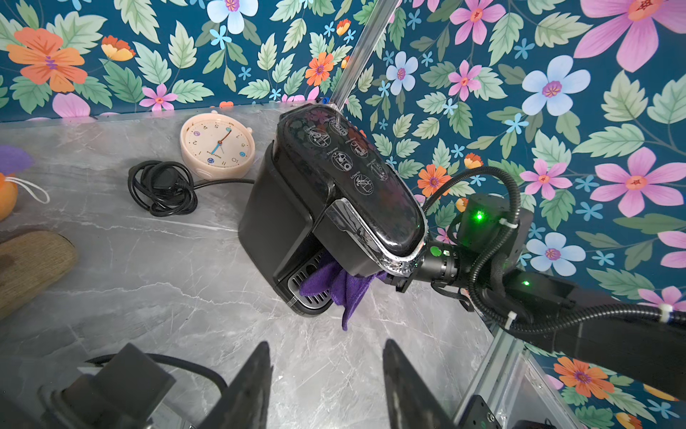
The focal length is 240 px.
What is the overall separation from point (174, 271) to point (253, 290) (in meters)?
0.114

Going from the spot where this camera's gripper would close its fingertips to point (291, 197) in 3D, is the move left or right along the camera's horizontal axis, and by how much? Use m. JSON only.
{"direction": "left", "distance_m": 0.045}

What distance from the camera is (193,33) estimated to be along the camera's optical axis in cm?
40.3

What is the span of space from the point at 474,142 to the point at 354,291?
0.430 meters

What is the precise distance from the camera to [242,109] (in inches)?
21.55

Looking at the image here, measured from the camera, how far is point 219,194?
429 mm

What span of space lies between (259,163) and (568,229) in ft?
2.055

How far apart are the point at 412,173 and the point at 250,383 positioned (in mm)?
665

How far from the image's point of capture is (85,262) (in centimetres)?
30.8

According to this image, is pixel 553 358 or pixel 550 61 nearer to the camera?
pixel 550 61

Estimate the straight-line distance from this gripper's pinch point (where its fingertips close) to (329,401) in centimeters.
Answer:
33.1

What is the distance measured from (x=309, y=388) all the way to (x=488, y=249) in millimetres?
300

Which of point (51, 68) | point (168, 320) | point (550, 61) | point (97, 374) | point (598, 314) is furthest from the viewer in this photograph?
point (550, 61)

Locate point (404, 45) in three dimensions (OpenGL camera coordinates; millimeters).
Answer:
(174, 381, -571)

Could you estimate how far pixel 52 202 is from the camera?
321mm

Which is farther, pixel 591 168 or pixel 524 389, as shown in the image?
pixel 524 389

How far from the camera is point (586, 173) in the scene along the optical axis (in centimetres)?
42.3

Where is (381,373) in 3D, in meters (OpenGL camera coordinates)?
(0.084, -0.251, -0.407)

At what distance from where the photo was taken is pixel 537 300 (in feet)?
0.793

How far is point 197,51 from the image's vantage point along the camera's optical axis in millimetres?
428

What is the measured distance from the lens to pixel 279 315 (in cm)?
37.8

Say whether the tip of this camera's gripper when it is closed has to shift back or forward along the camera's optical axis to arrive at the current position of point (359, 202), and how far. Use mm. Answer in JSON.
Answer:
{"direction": "forward", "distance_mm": 131}

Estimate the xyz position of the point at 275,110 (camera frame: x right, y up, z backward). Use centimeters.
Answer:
(-13.8, 24.2, -58.9)

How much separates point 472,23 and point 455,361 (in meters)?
0.630

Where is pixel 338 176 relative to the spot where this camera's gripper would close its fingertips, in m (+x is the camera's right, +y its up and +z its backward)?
(0.006, 0.086, -0.135)

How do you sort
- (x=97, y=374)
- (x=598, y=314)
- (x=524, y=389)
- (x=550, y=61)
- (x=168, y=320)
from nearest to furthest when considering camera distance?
(x=97, y=374) < (x=598, y=314) < (x=168, y=320) < (x=550, y=61) < (x=524, y=389)

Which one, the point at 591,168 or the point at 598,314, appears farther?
the point at 591,168
